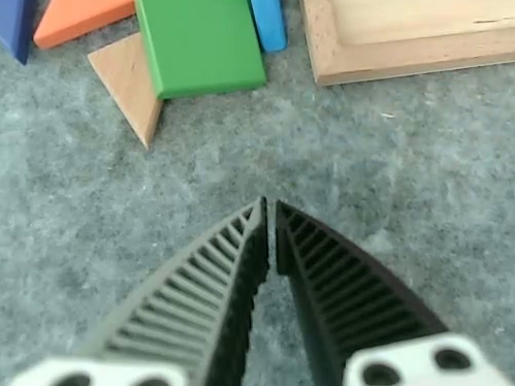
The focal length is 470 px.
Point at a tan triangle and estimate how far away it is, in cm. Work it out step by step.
Pixel: (120, 62)
Edges: (113, 44), (153, 132)
Size in the image = √((153 − 113)² + (132 − 44)²) = 97 px
Real size ≈ 3.2 cm
Distance = focal length × real size ÷ size in the image = 470 × 3.2 ÷ 97 = 15.5 cm
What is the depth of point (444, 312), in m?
0.16
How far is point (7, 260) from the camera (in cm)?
14.4
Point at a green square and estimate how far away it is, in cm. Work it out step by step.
Pixel: (195, 24)
Edges: (144, 41), (254, 27)
Size in the image = √((254 − 144)² + (41 − 27)²) = 111 px
Real size ≈ 3.5 cm
Distance = focal length × real size ÷ size in the image = 470 × 3.5 ÷ 111 = 14.8 cm
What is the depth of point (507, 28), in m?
0.17
